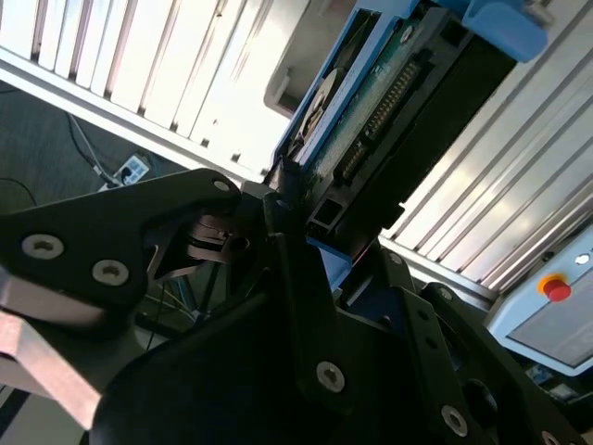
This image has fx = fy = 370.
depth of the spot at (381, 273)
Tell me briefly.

The spot at (381, 273) has a depth from the camera of 12.3 cm.

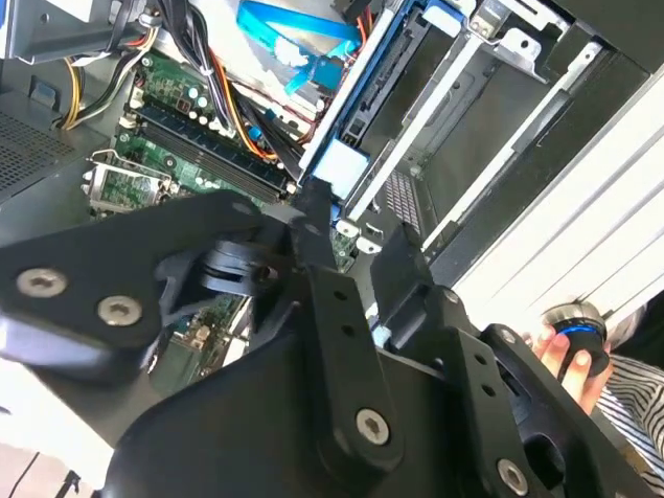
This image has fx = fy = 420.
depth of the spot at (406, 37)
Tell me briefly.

The spot at (406, 37) has a depth from the camera of 18.5 cm.

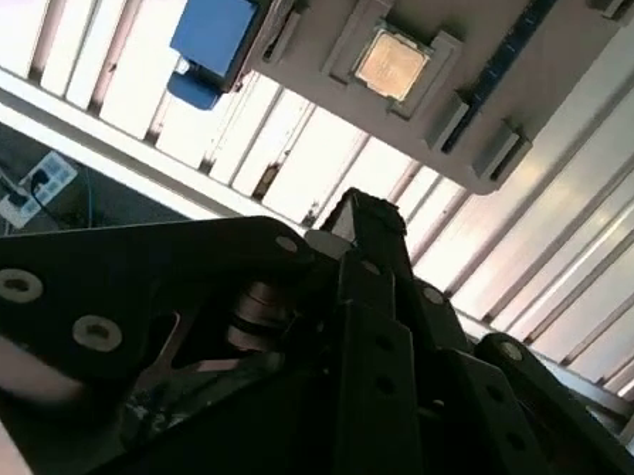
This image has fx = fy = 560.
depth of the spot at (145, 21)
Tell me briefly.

The spot at (145, 21) has a depth from the camera of 34.3 cm.

